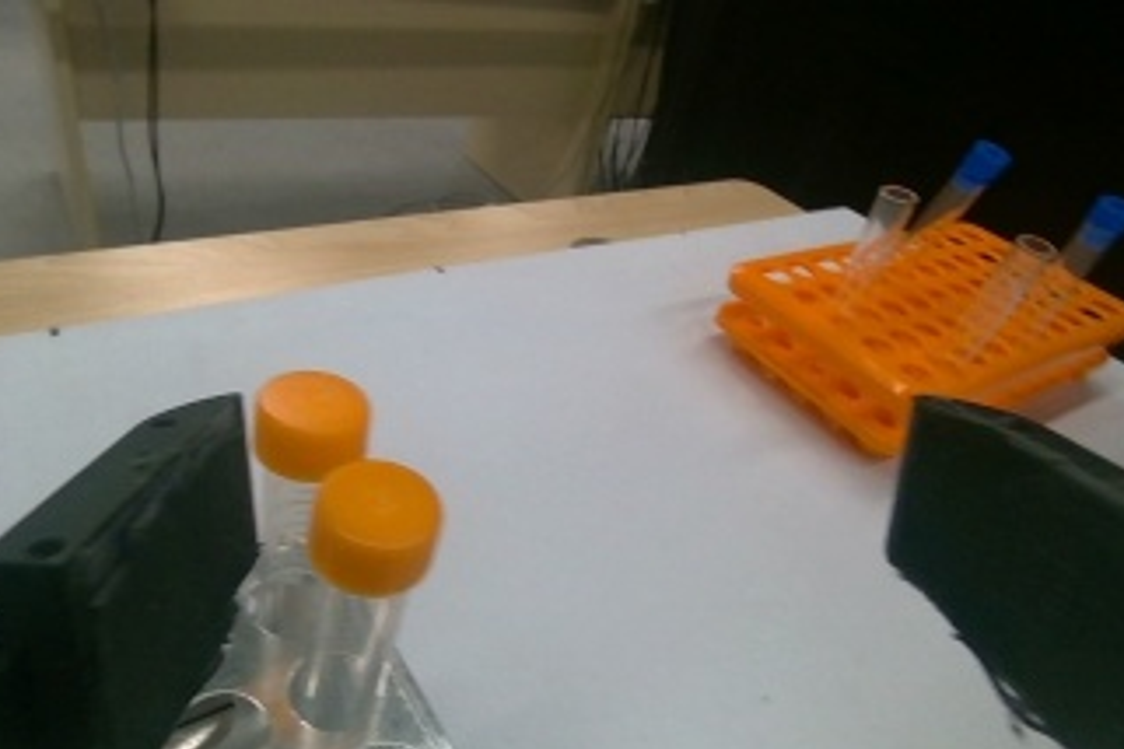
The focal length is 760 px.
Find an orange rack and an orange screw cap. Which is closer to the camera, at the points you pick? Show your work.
Orange rack: at (922, 334), depth ≈ 37.9 cm
Orange screw cap: at (376, 512), depth ≈ 11.8 cm
Compare the depths: 11.8 < 37.9
Closer: orange screw cap
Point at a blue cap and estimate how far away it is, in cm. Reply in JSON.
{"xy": [985, 162], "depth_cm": 35.6}
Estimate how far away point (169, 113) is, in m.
1.397
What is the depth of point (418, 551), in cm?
11.8
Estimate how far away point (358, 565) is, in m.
0.116
